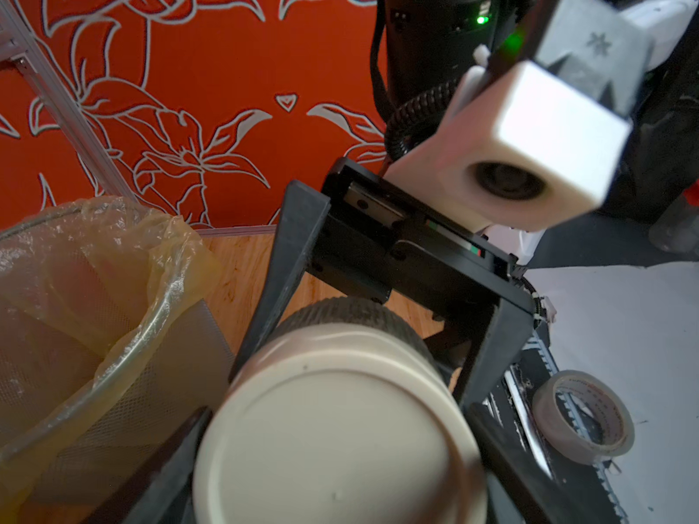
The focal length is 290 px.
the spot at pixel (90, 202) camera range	12 in
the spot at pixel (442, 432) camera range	3 in
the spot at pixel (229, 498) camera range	3 in
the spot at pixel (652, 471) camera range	15 in
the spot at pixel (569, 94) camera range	3 in
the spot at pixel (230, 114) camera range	23 in
